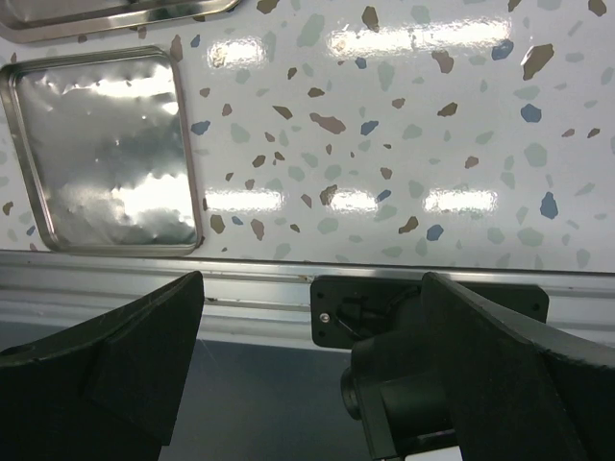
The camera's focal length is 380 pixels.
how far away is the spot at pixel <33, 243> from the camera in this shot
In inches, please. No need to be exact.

16

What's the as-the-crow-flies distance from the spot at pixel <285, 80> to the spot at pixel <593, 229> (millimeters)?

272

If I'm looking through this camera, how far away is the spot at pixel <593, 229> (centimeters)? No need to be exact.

29

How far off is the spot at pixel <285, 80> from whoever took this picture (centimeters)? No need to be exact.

31

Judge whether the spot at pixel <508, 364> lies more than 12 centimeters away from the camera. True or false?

false

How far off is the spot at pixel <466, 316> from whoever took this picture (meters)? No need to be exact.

0.11

